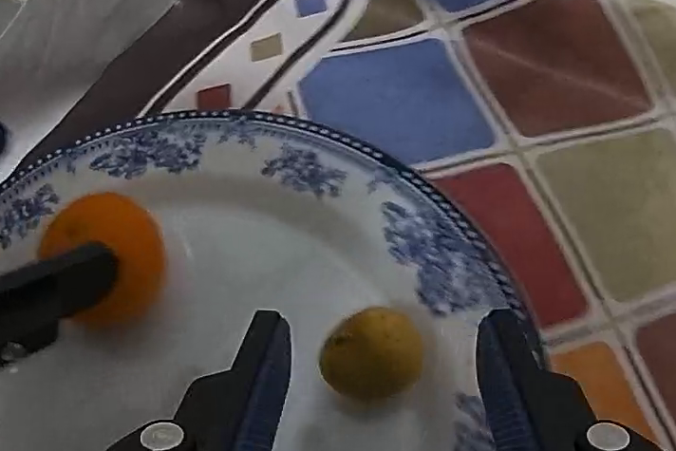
[request] If the small yellow-brown fruit at (373,356) were pushed straight away from the orange at (120,247), which way would it move from the camera's view, right or left?
[reply] right
[request] To make the orange at (120,247) bump the small yellow-brown fruit at (373,356) by a sideways shove, should the shove go rightward or leftward, as the camera sees it?
[reply] rightward
[request] Trimming the image upward from its lower edge, which of the small yellow-brown fruit at (373,356) or the orange at (120,247) is the first to be trimmed off?
[reply] the small yellow-brown fruit
